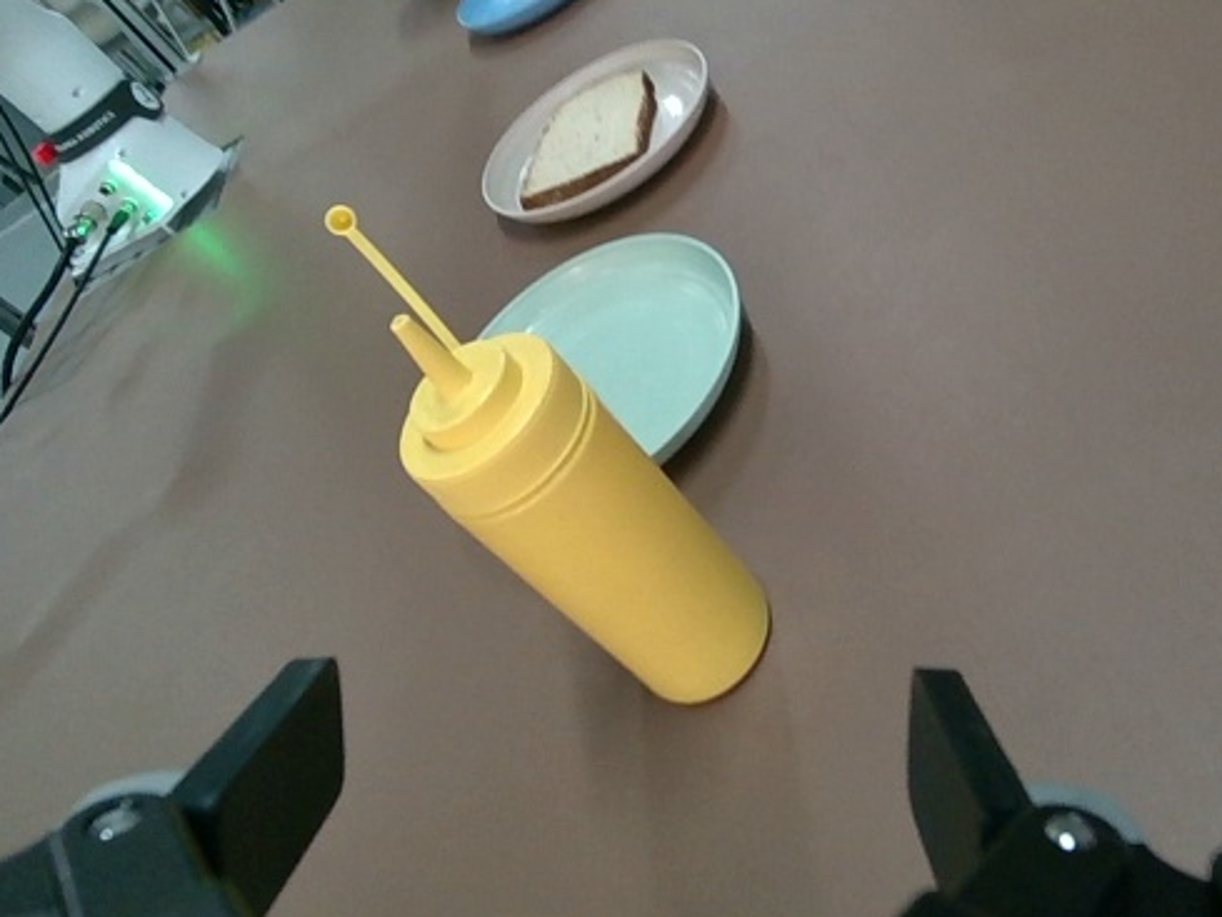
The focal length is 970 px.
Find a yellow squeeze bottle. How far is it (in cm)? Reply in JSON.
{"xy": [511, 443], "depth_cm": 28.8}
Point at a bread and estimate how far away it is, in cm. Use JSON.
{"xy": [601, 131], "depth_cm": 73.6}
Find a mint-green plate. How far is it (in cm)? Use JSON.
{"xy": [638, 313], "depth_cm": 57.5}
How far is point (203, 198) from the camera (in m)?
1.159
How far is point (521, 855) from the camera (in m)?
0.385
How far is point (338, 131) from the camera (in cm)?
109.4
